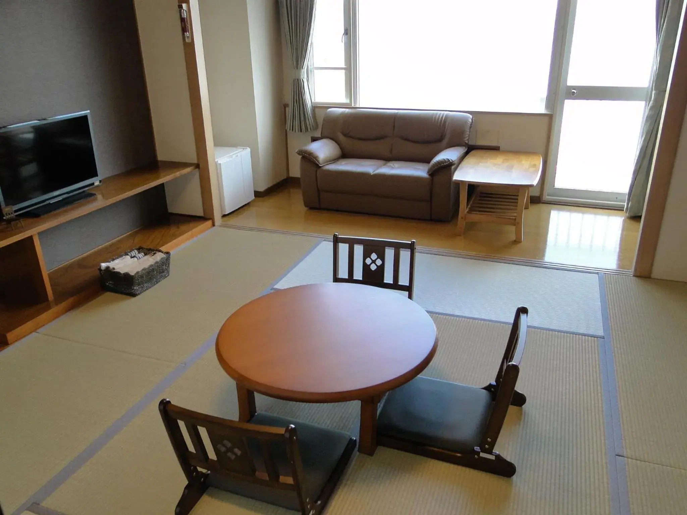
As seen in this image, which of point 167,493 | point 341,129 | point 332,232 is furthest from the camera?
point 341,129

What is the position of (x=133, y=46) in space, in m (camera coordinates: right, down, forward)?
(-1.67, -1.68, 4.21)

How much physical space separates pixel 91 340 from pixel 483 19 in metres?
4.15

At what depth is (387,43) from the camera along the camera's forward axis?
5.14 m

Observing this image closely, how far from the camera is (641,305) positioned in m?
3.17

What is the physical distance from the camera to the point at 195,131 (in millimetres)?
4375

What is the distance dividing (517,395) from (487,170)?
239cm

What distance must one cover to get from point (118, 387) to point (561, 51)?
433 centimetres

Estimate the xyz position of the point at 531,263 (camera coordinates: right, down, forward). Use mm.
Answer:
(1338, 44, 3756)

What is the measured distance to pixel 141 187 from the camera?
378 centimetres

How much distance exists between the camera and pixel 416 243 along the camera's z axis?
4.19 meters

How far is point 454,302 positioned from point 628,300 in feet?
3.48

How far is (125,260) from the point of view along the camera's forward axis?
12.0 ft

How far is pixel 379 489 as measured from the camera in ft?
6.42

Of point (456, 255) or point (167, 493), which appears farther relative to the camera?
point (456, 255)

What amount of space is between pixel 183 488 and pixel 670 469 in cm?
184

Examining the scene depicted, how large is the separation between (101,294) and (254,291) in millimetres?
1005

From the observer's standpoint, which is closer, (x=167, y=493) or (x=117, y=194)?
(x=167, y=493)

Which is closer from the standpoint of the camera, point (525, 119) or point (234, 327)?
point (234, 327)

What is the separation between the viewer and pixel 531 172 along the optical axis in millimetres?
4188

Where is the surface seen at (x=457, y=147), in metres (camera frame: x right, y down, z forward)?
(1.02, -0.99, 4.75)

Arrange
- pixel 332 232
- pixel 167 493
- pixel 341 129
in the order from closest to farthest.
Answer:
pixel 167 493 → pixel 332 232 → pixel 341 129

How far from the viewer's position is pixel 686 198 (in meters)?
3.31
